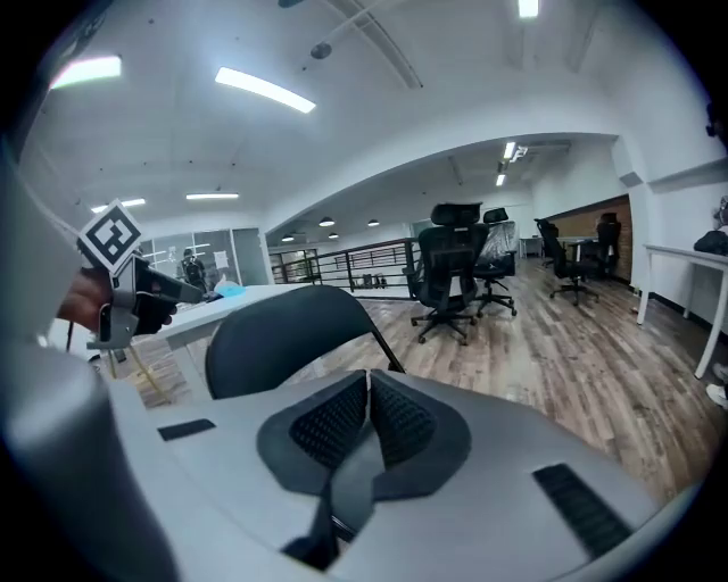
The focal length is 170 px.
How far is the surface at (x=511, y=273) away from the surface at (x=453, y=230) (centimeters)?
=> It's about 121.6 cm.
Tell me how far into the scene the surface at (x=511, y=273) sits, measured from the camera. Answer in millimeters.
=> The surface at (x=511, y=273) sits about 1585 mm away.
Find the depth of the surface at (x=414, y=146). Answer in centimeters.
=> Approximately 221.1 cm.
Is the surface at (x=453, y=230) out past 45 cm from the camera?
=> yes
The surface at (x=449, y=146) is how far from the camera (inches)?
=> The surface at (x=449, y=146) sits about 75.8 in away.
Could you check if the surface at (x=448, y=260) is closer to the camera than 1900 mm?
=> yes
